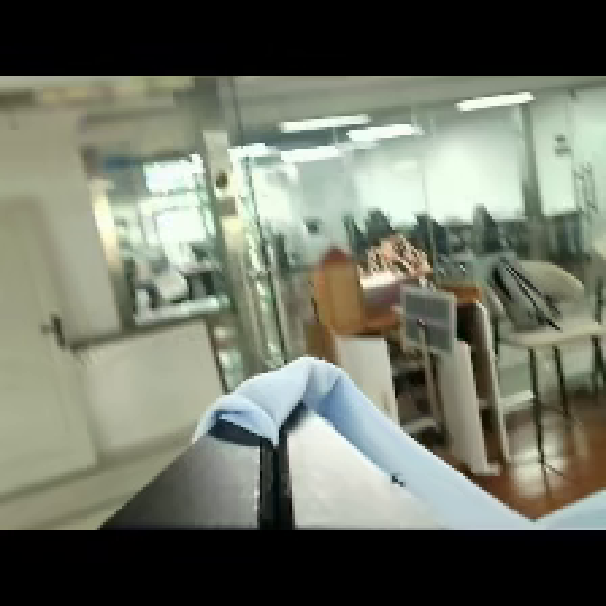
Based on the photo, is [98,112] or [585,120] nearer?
[98,112]

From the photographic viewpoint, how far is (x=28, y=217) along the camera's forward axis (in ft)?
10.144

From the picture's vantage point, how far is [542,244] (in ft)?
12.987

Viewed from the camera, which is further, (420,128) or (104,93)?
(420,128)

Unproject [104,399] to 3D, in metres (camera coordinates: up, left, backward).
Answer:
(-0.415, 0.863, -3.158)

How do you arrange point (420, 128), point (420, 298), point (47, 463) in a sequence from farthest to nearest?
point (420, 128), point (47, 463), point (420, 298)

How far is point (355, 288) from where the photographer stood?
311.3cm

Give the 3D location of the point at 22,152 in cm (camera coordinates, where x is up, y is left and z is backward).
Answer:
(76.6, 122.9, -308.5)

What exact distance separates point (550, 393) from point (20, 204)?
2.902 meters

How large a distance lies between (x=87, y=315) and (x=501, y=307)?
6.935 ft

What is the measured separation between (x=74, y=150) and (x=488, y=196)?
2.347 meters

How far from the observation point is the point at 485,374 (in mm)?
3179

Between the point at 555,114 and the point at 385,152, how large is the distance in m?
1.169

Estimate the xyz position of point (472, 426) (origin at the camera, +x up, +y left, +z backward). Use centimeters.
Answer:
(-50.6, -85.7, -292.5)

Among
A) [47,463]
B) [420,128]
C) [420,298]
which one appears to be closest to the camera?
[420,298]

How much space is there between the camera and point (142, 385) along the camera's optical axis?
3.209 m

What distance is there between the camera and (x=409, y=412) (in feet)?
10.527

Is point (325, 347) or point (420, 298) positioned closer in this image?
point (420, 298)

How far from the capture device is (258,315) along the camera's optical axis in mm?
3413

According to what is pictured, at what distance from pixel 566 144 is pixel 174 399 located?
9.279 ft

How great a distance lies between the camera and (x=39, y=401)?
10.139ft

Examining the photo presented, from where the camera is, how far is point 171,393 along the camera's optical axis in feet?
10.671

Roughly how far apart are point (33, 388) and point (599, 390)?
2903 millimetres
